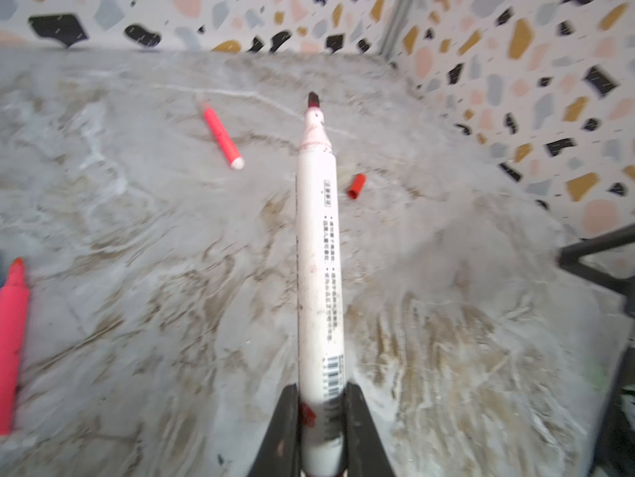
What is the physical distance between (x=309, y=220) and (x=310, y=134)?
0.03 m

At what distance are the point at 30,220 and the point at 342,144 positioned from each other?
36.9 cm

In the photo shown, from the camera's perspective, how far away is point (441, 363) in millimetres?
272

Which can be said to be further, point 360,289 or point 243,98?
point 243,98

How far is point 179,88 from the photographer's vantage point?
39.8 cm

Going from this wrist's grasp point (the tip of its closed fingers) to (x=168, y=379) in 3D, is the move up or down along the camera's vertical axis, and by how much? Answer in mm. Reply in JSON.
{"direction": "down", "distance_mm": 45}

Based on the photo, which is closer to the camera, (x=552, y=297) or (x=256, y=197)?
(x=256, y=197)

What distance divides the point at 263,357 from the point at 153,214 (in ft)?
0.57

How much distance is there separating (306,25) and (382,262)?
1.715ft

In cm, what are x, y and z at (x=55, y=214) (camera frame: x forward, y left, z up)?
(25.0, 23.4, 2.0)

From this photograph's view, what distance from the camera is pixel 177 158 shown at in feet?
1.07

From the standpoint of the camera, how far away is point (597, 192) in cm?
49.8

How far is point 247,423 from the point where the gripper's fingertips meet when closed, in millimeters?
145

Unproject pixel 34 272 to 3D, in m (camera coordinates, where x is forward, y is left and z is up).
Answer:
(0.220, 0.224, -0.026)

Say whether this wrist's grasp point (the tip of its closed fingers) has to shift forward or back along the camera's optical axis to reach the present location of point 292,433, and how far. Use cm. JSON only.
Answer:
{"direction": "back", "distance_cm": 2.8}

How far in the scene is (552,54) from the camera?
0.50 meters

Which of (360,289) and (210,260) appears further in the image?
(360,289)

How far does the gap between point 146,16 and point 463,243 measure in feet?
1.89

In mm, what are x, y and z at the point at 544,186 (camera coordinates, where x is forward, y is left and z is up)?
(557, -483, 102)

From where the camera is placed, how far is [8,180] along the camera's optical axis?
25.6 centimetres

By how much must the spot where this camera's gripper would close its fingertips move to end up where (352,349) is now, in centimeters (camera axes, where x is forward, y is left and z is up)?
(16.3, -3.1, -4.6)

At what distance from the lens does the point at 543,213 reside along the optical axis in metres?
0.50

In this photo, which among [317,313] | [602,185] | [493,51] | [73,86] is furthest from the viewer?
[493,51]

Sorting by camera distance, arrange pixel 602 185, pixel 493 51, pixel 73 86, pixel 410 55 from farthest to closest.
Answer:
pixel 410 55
pixel 493 51
pixel 602 185
pixel 73 86

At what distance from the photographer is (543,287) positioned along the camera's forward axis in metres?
0.38

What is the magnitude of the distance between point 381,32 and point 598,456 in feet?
2.75

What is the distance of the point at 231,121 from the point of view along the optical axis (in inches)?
15.35
